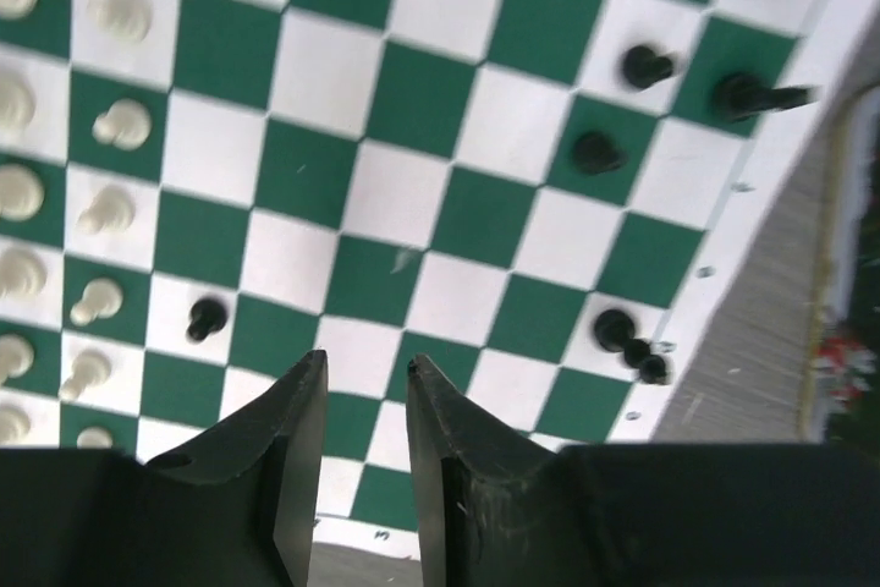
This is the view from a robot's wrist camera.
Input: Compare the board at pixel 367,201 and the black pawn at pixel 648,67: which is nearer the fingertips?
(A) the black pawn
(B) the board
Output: B
